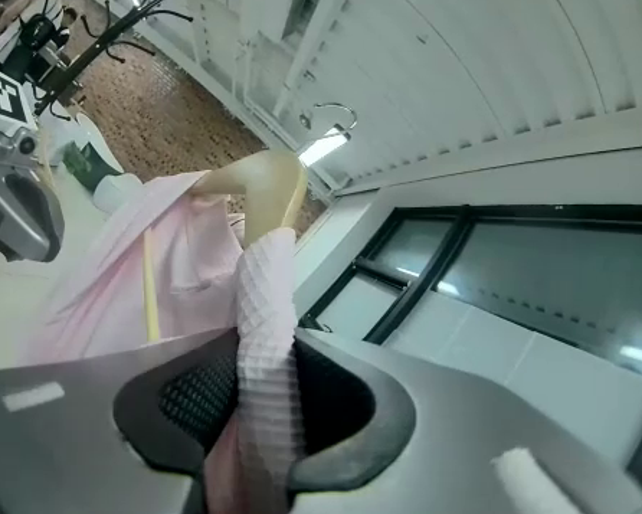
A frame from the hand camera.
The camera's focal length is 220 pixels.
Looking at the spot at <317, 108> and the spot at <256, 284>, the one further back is the spot at <317, 108>.
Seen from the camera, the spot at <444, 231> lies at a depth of 204 centimetres.
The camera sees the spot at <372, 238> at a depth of 259 centimetres.
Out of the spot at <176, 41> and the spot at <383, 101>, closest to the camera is the spot at <383, 101>.
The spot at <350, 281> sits 245 centimetres from the camera.
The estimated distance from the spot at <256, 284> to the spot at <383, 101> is 225 centimetres.
